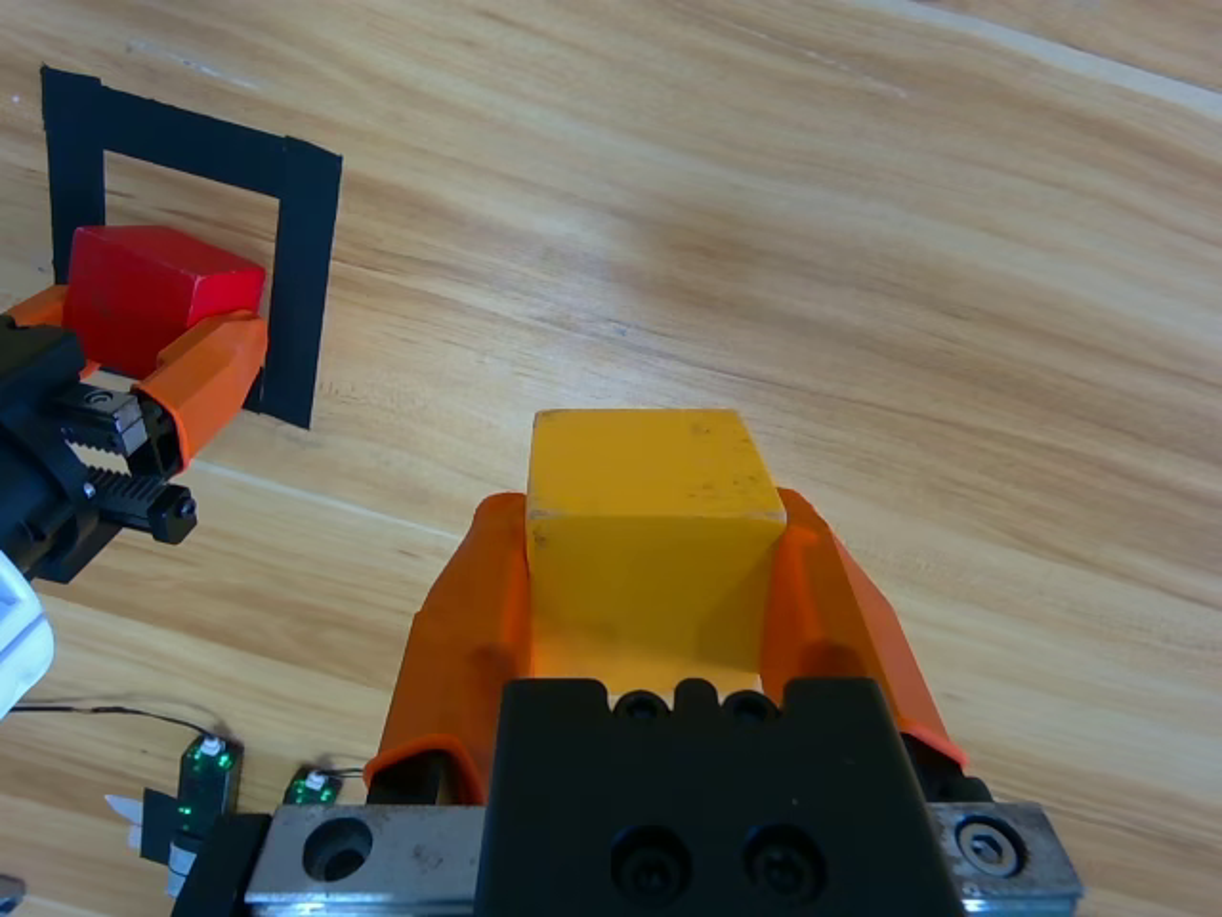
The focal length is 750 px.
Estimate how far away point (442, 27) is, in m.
0.23
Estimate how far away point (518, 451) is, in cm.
28.6
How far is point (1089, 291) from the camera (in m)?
0.24
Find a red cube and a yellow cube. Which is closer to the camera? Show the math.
Red cube: pixel (146, 285), depth ≈ 22.7 cm
Yellow cube: pixel (655, 514), depth ≈ 12.0 cm
Comparison: 12.0 < 22.7
Answer: yellow cube
